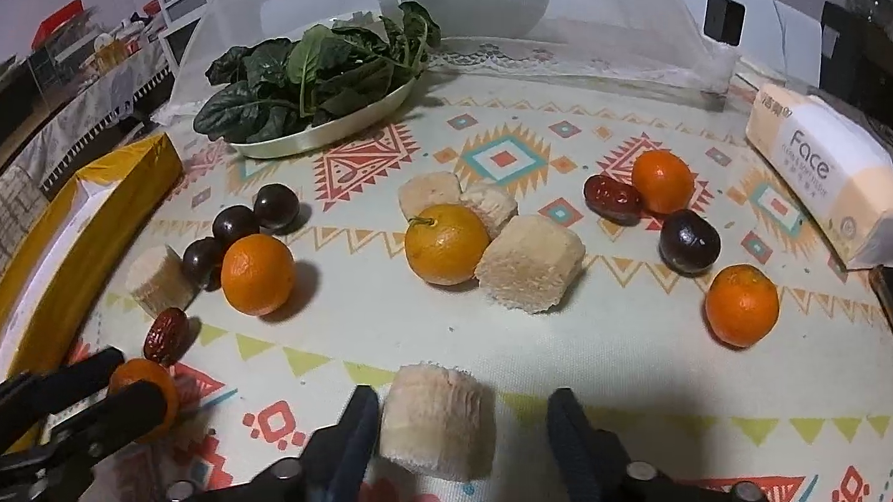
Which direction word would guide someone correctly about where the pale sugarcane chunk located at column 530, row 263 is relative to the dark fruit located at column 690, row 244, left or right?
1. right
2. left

2.

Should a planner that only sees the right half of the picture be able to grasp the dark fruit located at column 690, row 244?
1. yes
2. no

1.

